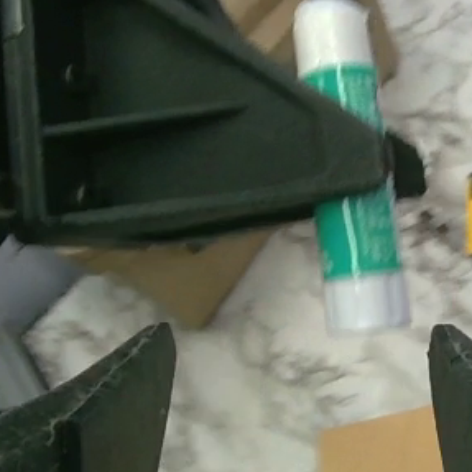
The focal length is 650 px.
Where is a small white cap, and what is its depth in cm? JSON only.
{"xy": [329, 28], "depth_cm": 14.5}
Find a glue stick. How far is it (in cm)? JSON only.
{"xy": [365, 290], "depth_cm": 14.2}
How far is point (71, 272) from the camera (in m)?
0.868
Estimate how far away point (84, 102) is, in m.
0.160
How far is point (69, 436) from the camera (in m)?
0.089
